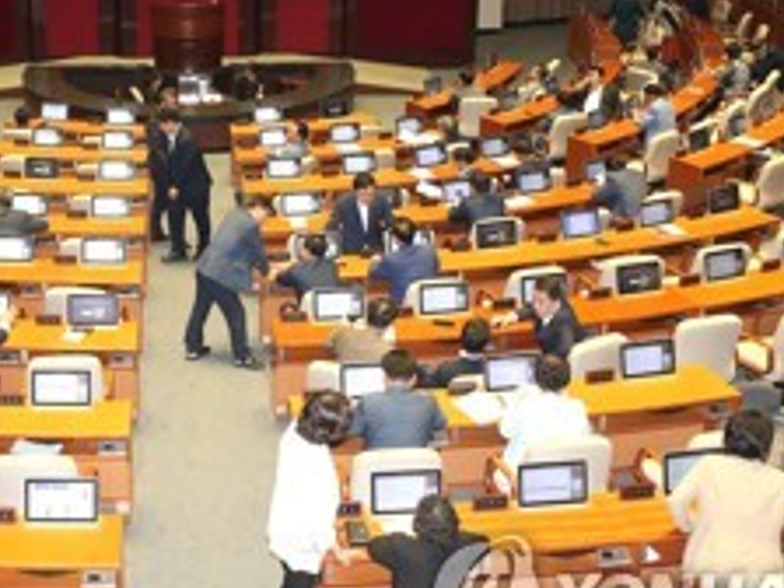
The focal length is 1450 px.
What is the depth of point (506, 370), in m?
9.16
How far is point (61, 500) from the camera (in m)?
7.77
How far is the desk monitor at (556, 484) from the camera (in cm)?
780.9
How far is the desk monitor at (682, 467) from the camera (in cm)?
787.5
